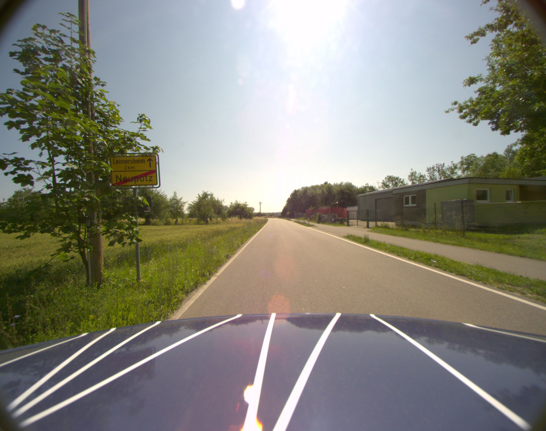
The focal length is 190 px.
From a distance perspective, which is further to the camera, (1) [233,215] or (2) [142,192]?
(1) [233,215]

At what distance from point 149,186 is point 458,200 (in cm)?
1911

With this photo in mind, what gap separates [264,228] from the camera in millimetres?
25829

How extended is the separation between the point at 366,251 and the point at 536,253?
565cm

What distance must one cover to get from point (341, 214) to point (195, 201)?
32593mm

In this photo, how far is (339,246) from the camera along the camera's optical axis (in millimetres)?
9770

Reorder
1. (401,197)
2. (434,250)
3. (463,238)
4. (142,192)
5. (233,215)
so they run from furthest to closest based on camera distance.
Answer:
(233,215), (401,197), (463,238), (434,250), (142,192)

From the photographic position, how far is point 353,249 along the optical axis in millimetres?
8796

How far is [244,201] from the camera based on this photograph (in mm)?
46227

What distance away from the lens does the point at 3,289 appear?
3454 mm

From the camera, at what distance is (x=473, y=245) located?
27.8ft

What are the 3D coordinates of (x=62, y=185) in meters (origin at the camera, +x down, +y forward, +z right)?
(-0.49, 2.94, -3.23)

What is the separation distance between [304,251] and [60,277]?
7.65 m

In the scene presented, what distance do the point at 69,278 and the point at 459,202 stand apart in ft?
66.7

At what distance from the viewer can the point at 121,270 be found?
19.3 feet

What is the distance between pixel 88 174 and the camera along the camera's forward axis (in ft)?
11.9

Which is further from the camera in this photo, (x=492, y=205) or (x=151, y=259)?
(x=492, y=205)

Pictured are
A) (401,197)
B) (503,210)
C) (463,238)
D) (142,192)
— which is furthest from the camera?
(401,197)

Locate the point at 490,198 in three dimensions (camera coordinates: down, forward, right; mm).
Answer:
(-1501, 14827, 16699)

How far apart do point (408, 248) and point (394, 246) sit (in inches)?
26.5

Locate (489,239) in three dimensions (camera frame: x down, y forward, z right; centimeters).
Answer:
(112, 979, 1102)

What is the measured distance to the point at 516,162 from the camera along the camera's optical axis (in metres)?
8.40

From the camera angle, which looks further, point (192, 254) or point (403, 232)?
point (403, 232)
